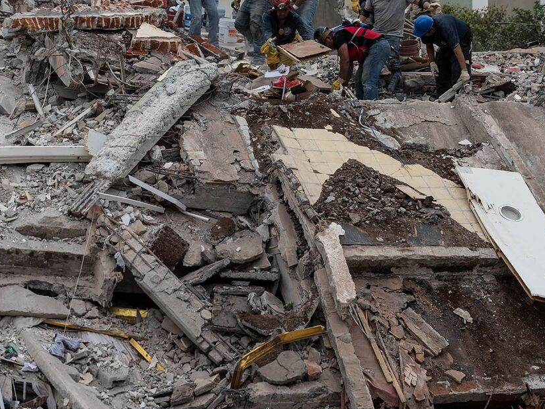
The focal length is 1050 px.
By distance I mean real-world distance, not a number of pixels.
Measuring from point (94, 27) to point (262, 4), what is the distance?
7.34ft

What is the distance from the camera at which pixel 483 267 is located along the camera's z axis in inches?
325

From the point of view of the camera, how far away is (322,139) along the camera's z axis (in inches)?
371

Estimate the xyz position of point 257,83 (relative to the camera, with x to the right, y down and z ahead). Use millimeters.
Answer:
(-152, -1236, 10698)

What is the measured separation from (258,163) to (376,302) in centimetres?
196

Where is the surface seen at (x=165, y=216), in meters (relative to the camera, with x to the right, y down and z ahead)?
(-0.88, 0.10, 8.64)

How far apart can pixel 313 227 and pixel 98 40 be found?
435 cm

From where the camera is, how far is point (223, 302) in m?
7.98

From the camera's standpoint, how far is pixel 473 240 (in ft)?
27.7

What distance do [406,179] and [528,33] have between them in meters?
11.7

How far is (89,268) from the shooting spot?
26.6ft

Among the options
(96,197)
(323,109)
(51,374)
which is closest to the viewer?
(51,374)

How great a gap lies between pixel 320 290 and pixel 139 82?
3863 millimetres

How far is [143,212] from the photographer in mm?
8570

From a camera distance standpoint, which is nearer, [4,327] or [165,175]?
[4,327]

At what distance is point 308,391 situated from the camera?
7043mm

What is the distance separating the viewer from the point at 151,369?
746cm

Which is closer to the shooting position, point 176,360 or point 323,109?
point 176,360

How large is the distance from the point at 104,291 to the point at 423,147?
11.2ft

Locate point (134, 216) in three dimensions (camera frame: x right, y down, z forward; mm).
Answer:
(-1108, 95, 8462)

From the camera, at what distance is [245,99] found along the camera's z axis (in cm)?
1025

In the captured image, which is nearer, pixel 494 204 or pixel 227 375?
pixel 227 375

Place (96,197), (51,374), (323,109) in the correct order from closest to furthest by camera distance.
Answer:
(51,374), (96,197), (323,109)
